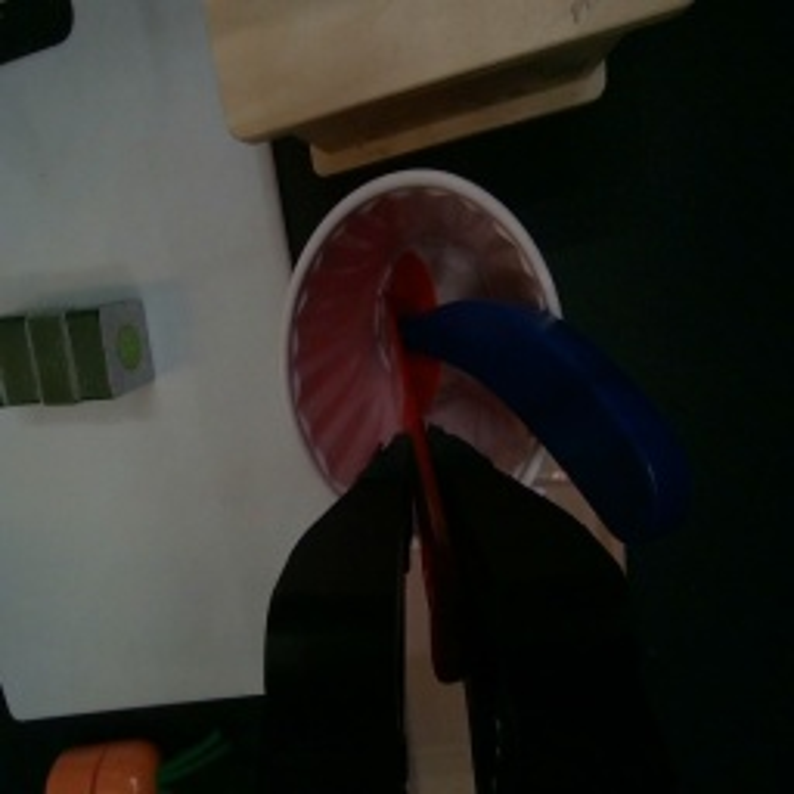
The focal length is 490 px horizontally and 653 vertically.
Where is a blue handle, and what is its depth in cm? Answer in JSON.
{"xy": [615, 448], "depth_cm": 12.8}
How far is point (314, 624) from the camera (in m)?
0.071
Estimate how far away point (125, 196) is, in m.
0.286
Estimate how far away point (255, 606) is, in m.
0.322
